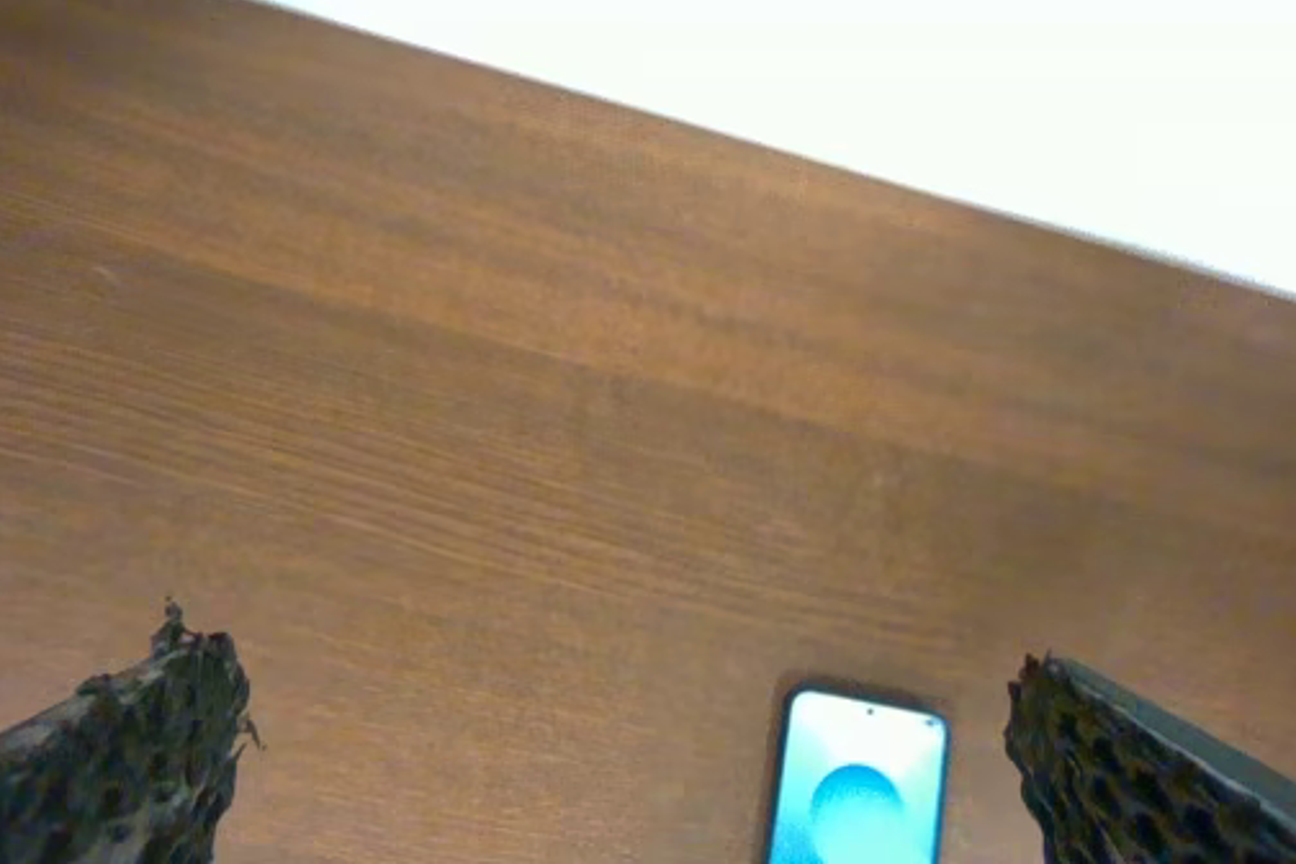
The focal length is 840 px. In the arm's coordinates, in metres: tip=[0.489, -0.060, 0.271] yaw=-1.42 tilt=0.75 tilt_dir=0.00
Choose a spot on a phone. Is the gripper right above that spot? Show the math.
Phone: pixel (857, 801)
Going straight down, the gripper lands at: (547, 661)
Gap right in the image ≈ 0.138 m
Gap up in the image ≈ -0.057 m
Image right, in the arm's axes = (cos(yaw), sin(yaw)) = (cos(-1.42), sin(-1.42)) = (0.150, -0.989)
Image up, in the arm's axes = (-sin(yaw), cos(yaw)) = (0.989, 0.150)
Move = gap right · image right + gap up · image up = 0.138 · (0.150, -0.989) + (-0.057) · (0.989, 0.150) = (-0.036, -0.145) m
Goal = tip + move = (0.489, -0.060) + (-0.036, -0.145) = (0.453, -0.205) m
Length of the move = √((-0.036)² + (-0.145)²) = 0.149 m
Lined up (within 0.02 m)? 0.149 ≥ 0.02, so no
